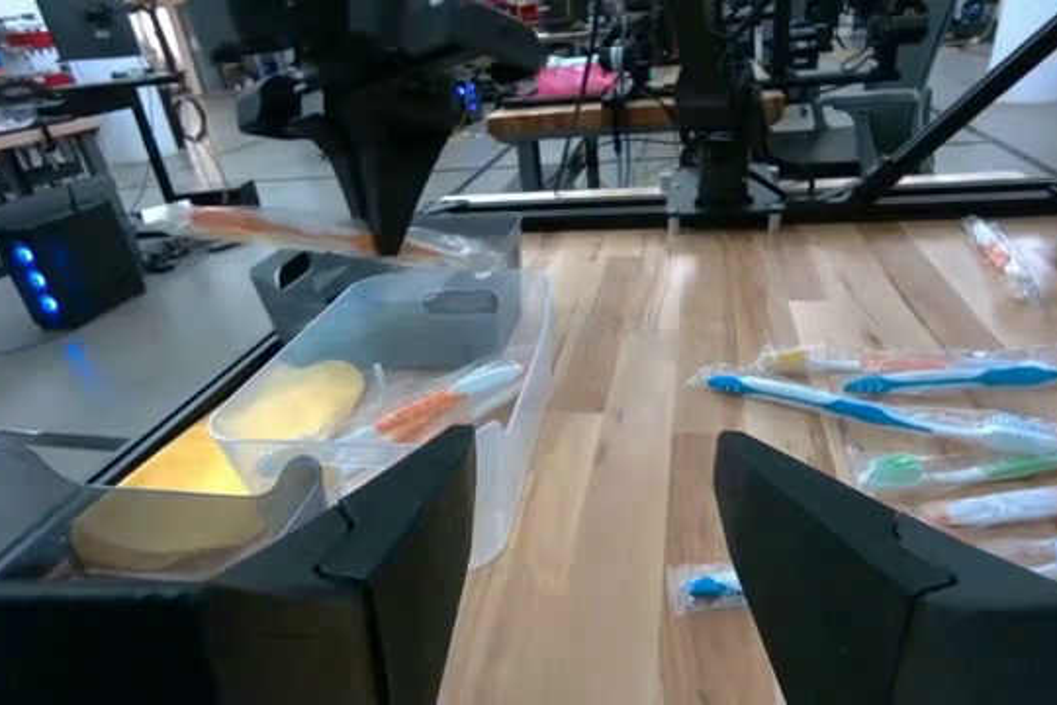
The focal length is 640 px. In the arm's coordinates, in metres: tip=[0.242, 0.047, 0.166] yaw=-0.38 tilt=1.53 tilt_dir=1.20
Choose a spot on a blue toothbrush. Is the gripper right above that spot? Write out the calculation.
Blue toothbrush: pixel (1011, 433)
Where the gripper would land: below the picture
Error right in the picture ≈ 0.220 m
Error up in the picture ≈ 0.194 m
Picture right, in the arm's axes = (cos(yaw), sin(yaw)) = (cos(-0.38), sin(-0.38)) = (0.929, -0.371)
Picture up, in the arm's axes = (-sin(yaw), cos(yaw)) = (0.371, 0.929)
Move = error right × picture right + error up × picture up = 0.220 × (0.929, -0.371) + 0.194 × (0.371, 0.929) = (0.276, 0.099) m
New position = tip + move = (0.242, 0.047) + (0.276, 0.099) = (0.518, 0.146) m
Distance to move = √(0.276² + 0.099²) = 0.293 m
Lined up (within 0.02 m)? 0.293 ≥ 0.02, so no
